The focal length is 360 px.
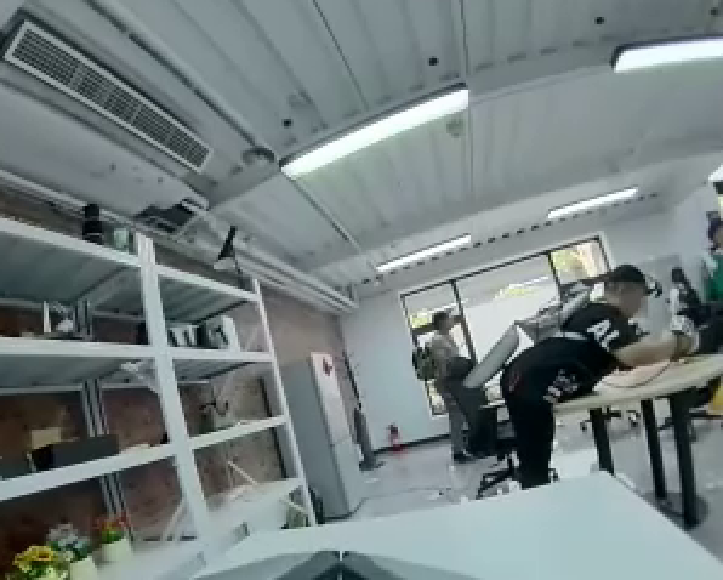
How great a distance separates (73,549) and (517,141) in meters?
4.210

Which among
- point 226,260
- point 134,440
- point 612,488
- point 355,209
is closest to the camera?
point 612,488

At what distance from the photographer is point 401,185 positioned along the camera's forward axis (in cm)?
373.6

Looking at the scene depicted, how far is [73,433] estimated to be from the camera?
145.0 centimetres

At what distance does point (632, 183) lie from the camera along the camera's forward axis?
426.1 centimetres

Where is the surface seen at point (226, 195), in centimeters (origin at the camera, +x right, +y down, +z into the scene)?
(-103.6, -76.8, 281.3)

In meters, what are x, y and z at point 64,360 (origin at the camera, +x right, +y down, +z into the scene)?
(-1.077, 0.205, 1.081)

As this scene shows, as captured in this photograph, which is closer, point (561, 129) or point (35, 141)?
point (35, 141)

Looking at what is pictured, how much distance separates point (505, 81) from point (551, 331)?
1.732 metres

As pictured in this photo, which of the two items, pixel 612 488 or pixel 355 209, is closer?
pixel 612 488

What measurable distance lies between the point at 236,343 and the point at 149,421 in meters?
0.746

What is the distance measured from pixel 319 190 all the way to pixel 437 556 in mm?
3330

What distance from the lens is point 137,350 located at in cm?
133.9

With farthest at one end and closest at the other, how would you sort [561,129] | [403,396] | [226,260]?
[403,396]
[561,129]
[226,260]

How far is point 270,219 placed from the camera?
12.097ft

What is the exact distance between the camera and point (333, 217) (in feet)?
12.853

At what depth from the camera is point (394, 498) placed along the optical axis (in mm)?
3139

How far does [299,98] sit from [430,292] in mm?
3827

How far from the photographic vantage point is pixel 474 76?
2461mm

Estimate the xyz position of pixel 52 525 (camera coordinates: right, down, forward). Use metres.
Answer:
(-1.420, 0.991, 1.104)

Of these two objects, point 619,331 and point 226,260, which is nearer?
point 619,331

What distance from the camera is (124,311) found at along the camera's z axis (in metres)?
2.043

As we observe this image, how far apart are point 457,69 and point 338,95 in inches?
32.54
